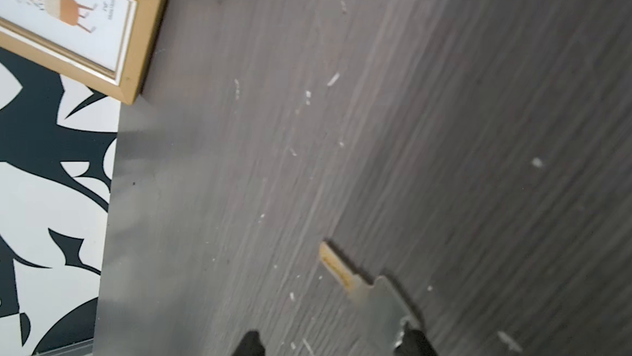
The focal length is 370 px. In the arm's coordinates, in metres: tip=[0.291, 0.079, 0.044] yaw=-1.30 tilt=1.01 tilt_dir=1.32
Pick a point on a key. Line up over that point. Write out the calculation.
Key: pixel (358, 290)
Where the gripper would land: (418, 310)
Gap right in the picture ≈ -0.026 m
Gap up in the picture ≈ -0.002 m
Picture right, in the arm's axes = (cos(yaw), sin(yaw)) = (cos(-1.30), sin(-1.30)) = (0.267, -0.964)
Picture up, in the arm's axes = (-sin(yaw), cos(yaw)) = (0.964, 0.267)
Move = gap right × picture right + gap up × picture up = -0.026 × (0.267, -0.964) + (-0.002) × (0.964, 0.267) = (-0.009, 0.025) m
Target = tip + move = (0.291, 0.079) + (-0.009, 0.025) = (0.282, 0.104) m
Length of the move = √((-0.009)² + 0.025²) = 0.027 m
Lined up to begin with (within 0.02 m)? 0.027 ≥ 0.02, so no
